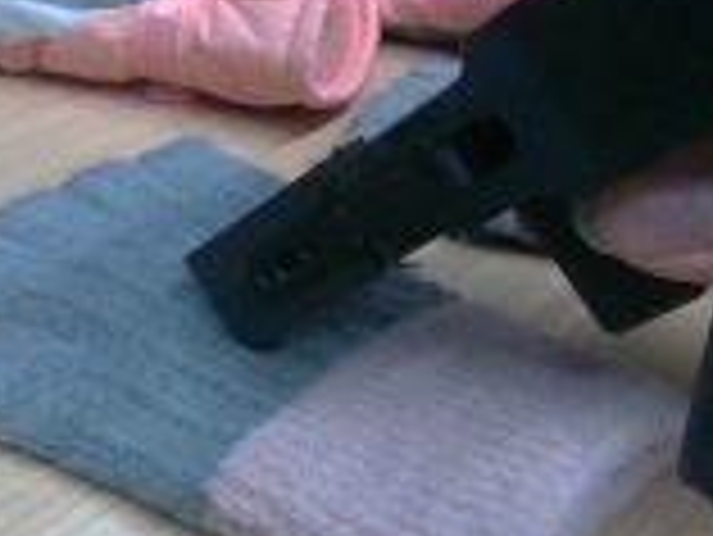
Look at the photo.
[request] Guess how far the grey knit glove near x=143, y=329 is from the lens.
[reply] Estimated at 20.5 centimetres.
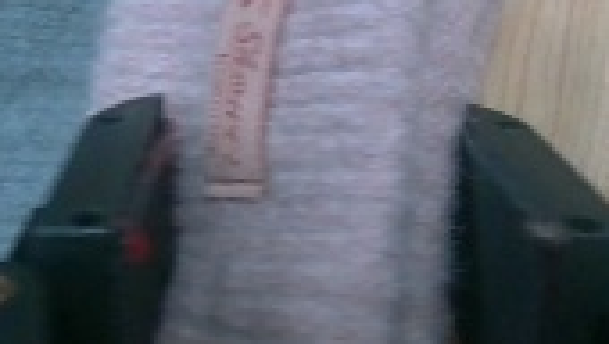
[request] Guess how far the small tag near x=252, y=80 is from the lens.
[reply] Estimated at 9.7 centimetres.
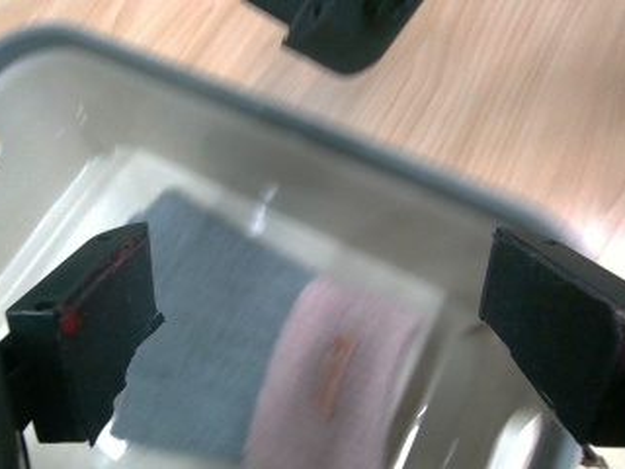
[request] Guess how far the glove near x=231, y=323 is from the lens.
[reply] Estimated at 21.0 centimetres.
